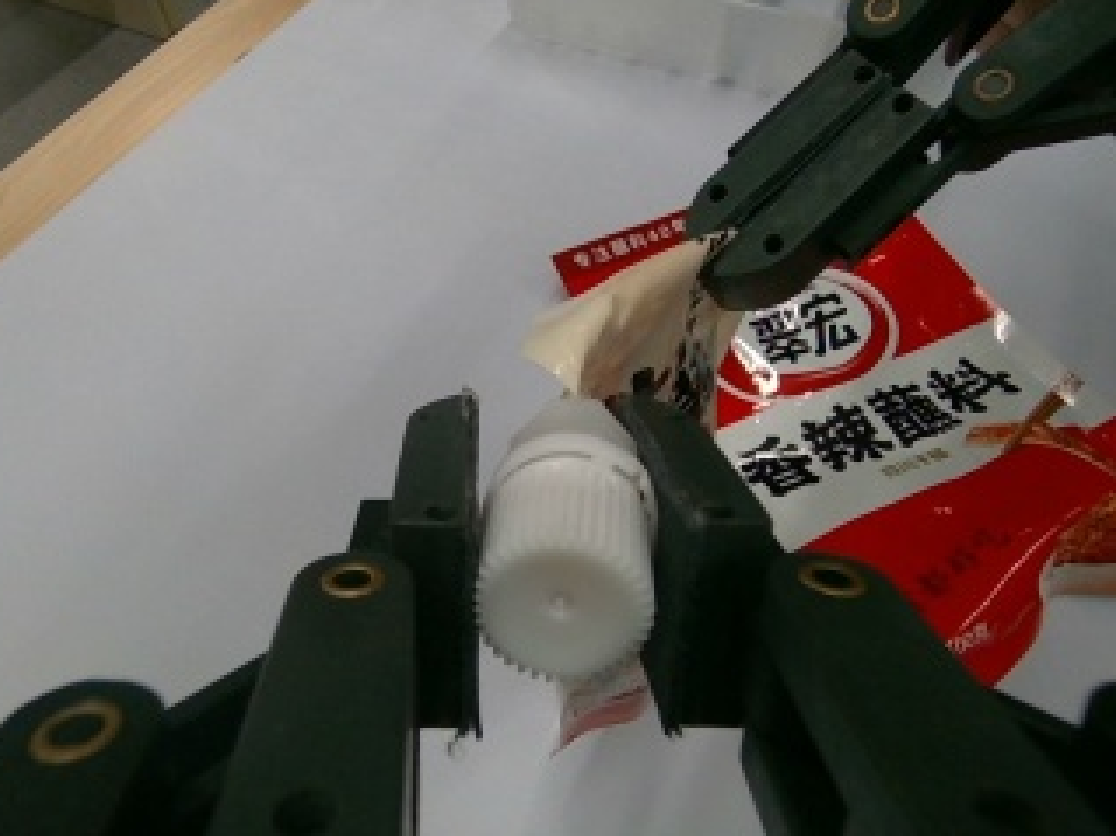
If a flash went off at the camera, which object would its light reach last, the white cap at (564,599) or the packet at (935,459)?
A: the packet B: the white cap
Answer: A: the packet
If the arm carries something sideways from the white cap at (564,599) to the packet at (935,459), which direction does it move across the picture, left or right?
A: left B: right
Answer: B: right
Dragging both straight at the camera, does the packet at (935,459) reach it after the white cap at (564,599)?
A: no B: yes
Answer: B: yes
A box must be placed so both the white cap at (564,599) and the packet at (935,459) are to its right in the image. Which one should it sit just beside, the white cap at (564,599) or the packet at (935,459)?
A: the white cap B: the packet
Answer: A: the white cap
